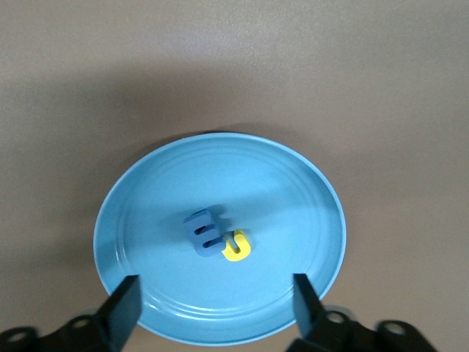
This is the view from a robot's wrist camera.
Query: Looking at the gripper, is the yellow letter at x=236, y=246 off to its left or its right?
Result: The yellow letter at x=236, y=246? right.
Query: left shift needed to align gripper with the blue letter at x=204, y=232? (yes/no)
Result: Yes.
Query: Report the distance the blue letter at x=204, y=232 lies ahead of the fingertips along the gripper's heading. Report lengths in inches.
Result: Something like 2.4 in.
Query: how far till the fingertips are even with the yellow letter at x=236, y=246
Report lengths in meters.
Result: 0.078 m along the approach axis.
